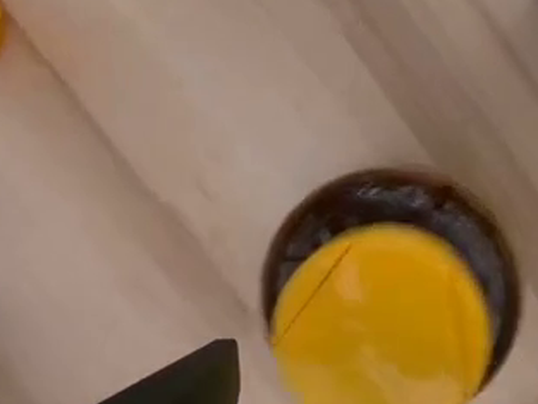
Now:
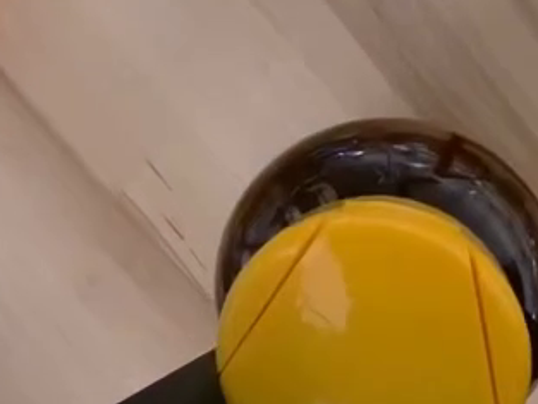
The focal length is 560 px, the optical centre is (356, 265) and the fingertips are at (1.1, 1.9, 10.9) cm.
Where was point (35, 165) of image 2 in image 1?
[94, 177]
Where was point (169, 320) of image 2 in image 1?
[200, 318]
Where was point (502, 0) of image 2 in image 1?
[500, 58]
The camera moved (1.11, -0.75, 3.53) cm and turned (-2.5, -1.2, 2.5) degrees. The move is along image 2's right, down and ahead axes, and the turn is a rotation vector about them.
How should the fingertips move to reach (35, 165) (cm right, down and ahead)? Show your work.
In image 1: (94, 177)
Lens distortion: small
Corrected for the turn = (94, 177) rotated by (2.5, 1.2, -2.5) degrees = (102, 164)
Parallax in x = 102 - 35 = 67 px
Pixels from centre = 102 - 356 = -254 px
Depth = (focal length × move right - pixels from centre × move ahead) / parallax = (560 × 1.11 - (-254) × 3.53) / 67 = (621.6 - (-896.62)) / 67 = 1518.22 / 67 = 22.7 cm
Right of the camera ≈ -13.2 cm
Down from the camera ≈ -4.1 cm
From the fingertips = (right, down, depth) - fingertips = (-13.2, -4.1, 22.7) - (1.1, 1.9, 10.9) = (-14.3, -6.0, 11.8) cm
Would closing now pinch that exact spot? no
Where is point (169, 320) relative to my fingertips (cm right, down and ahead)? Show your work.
In image 1: (200, 318)
Lens distortion: small
Corrected for the turn = (200, 318) rotated by (2.5, 1.2, -2.5) degrees = (215, 300)
Parallax in x = 215 - 169 = 46 px
Pixels from centre = 215 - 356 = -141 px
Depth = (focal length × move right - pixels from centre × move ahead) / parallax = (560 × 1.11 - (-141) × 3.53) / 46 = (621.6 - (-497.73)) / 46 = 1119.33 / 46 = 24.3 cm
Right of the camera = (x - centre x) × depth / focal length = (169 - 356) × 24.3 / 560 = -8.1 cm
Down from the camera = (y - centre y) × depth / focal length = (320 - 265) × 24.3 / 560 = 2.4 cm
From the fingertips = (right, down, depth) - fingertips = (-8.1, 2.4, 24.3) - (1.1, 1.9, 10.9) = (-9.2, 0.5, 13.4) cm
Would closing now pinch that exact spot? no
